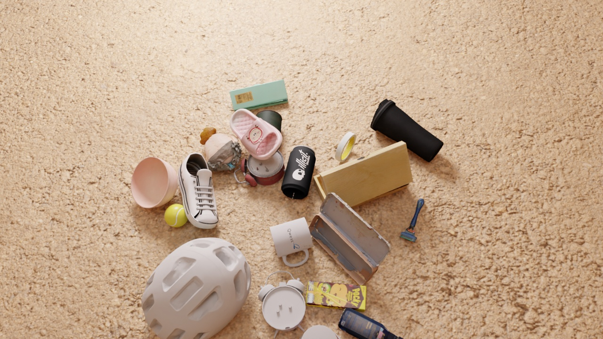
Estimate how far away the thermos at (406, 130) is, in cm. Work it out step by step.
Edges: (376, 111), (440, 149)
Physical size across the view: about 22.6 cm
Size in pixels = sqrt((440 - 376)^2 + (149 - 111)^2) = 74 px
Focal length: about 430 px
Depth = focal length * physical size / size in pixels = 430 * 22.6 / 74 = 131.3 cm
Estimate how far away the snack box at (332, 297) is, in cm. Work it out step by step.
Edges: (305, 292), (366, 298)
Physical size across the view: about 15.5 cm
Size in pixels = sqrt((366 - 305)^2 + (298 - 292)^2) = 61 px
Depth = focal length * physical size / size in pixels = 430 * 15.5 / 61 = 109.3 cm
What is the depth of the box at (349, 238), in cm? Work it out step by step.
Edges: (319, 209), (379, 266)
Physical size across the view: about 21.2 cm
Size in pixels = sqrt((379 - 319)^2 + (266 - 209)^2) = 83 px
Depth = focal length * physical size / size in pixels = 430 * 21.2 / 83 = 109.8 cm
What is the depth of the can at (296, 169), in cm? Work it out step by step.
Edges: (305, 146), (292, 198)
Physical size across the view: about 15.8 cm
Size in pixels = sqrt((305 - 292)^2 + (198 - 146)^2) = 54 px
Depth = focal length * physical size / size in pixels = 430 * 15.8 / 54 = 125.8 cm
